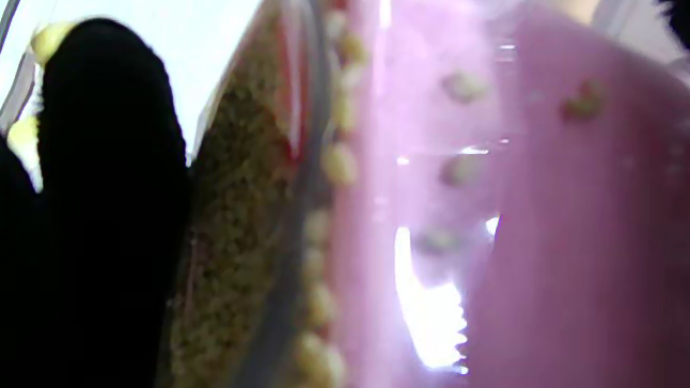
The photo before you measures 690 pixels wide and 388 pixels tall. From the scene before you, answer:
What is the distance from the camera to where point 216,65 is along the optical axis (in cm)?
45.1

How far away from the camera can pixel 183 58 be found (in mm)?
450

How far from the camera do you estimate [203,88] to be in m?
0.447

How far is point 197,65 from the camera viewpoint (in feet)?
1.475

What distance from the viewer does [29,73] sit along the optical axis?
443mm

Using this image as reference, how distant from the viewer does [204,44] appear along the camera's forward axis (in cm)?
45.3

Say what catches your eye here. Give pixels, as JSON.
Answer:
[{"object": "container", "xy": [548, 294]}]
